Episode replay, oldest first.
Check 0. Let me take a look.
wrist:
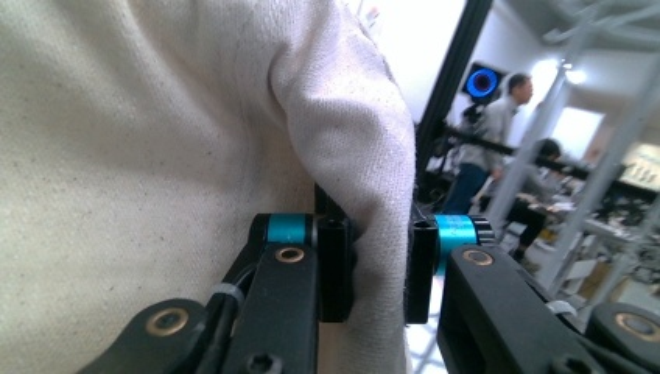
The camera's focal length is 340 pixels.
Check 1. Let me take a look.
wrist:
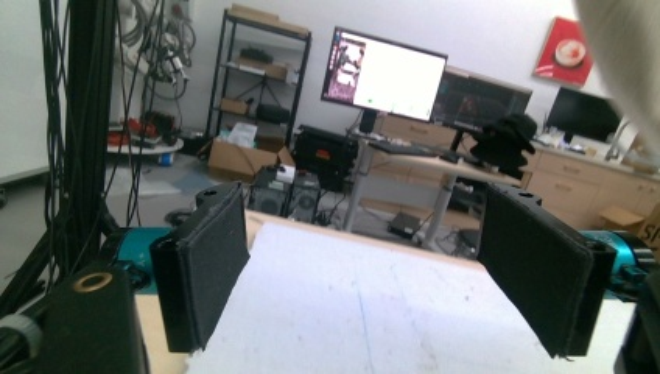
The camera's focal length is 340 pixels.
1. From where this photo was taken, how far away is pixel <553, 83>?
312 cm
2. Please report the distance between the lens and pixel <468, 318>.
38 cm
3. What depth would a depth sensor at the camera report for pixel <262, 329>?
29 cm
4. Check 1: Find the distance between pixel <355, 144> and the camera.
281 cm
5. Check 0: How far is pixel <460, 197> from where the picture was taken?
338 cm
